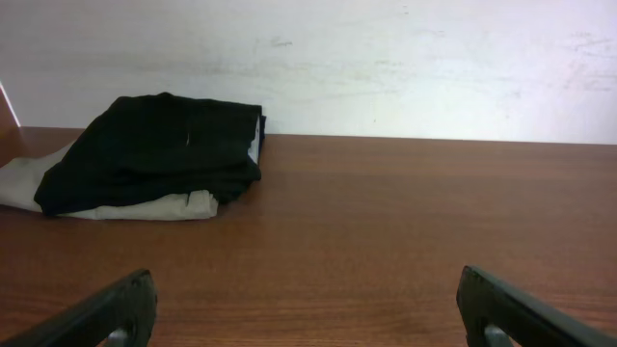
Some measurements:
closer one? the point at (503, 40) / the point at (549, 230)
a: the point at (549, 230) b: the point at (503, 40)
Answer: a
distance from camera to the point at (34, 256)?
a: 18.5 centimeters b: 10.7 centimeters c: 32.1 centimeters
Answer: c
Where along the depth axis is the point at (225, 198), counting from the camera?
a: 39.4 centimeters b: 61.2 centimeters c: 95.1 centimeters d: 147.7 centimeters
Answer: a
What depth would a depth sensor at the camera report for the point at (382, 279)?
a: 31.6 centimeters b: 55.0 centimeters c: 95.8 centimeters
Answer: a
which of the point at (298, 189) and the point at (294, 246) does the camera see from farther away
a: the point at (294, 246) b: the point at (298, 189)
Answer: b
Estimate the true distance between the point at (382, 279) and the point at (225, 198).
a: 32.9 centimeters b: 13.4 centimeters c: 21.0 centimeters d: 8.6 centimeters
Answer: c
